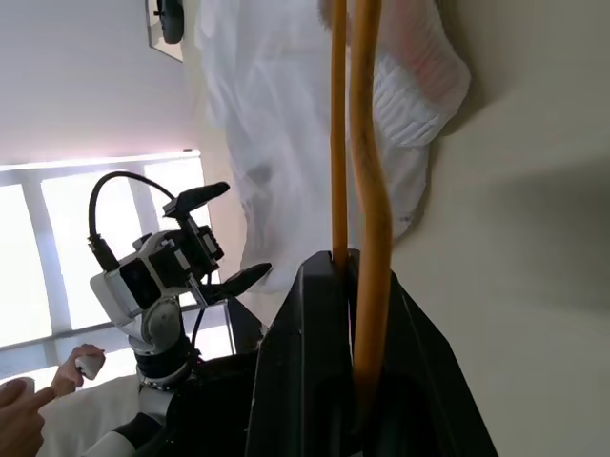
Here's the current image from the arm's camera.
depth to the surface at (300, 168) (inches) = 9
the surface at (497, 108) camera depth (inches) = 5
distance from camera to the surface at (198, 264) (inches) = 13
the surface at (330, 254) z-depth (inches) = 4
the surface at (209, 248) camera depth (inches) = 13
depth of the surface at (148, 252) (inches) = 12
